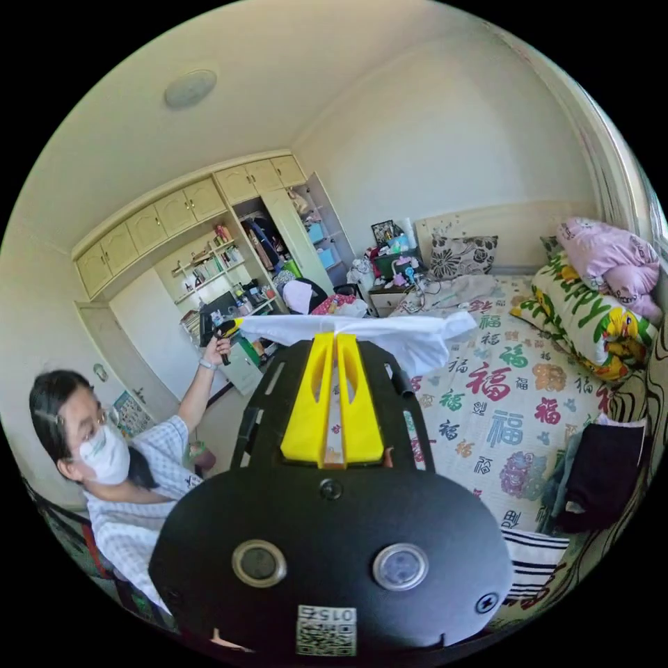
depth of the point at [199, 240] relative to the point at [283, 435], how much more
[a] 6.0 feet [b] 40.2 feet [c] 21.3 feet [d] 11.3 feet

[a]

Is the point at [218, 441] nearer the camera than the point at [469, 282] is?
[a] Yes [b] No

[b]

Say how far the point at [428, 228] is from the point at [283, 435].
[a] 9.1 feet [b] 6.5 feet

[b]

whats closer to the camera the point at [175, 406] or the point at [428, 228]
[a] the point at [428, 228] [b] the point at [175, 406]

[a]

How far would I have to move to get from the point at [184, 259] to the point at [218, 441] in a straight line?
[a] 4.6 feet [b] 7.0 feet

[b]

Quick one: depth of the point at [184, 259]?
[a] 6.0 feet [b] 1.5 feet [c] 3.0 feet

[a]

